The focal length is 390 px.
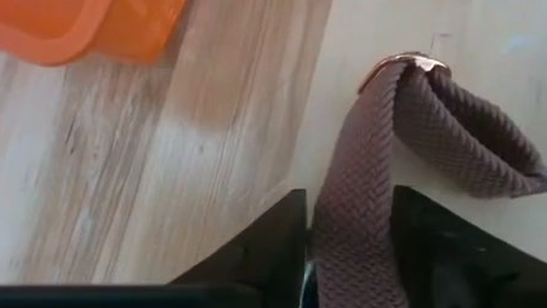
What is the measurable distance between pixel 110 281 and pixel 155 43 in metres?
0.074

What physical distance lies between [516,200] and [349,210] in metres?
0.059

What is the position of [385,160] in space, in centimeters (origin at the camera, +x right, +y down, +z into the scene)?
(2.8, 0.2, 9.6)

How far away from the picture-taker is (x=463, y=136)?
102mm

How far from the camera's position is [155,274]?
4.94 inches

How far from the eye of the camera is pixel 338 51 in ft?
0.406

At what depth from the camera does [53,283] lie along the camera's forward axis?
12.8 centimetres

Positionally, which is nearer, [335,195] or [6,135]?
[335,195]

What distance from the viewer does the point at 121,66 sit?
0.130m

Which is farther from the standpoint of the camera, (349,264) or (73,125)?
(73,125)

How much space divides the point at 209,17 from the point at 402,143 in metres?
0.074

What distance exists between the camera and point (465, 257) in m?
0.064

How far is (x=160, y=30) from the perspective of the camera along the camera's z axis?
0.388 feet

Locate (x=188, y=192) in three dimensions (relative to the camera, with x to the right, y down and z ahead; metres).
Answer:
(-0.026, 0.012, 0.126)

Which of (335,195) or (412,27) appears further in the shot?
(412,27)

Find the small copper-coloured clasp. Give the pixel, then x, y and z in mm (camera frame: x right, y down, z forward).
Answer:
[425,63], at (42, -25, 104)

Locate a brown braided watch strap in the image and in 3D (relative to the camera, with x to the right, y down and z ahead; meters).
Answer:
(412, 146), at (0.041, -0.002, 0.113)

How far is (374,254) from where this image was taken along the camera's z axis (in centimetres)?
9.7

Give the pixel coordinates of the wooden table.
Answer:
[144, 158]

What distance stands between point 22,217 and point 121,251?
0.033m
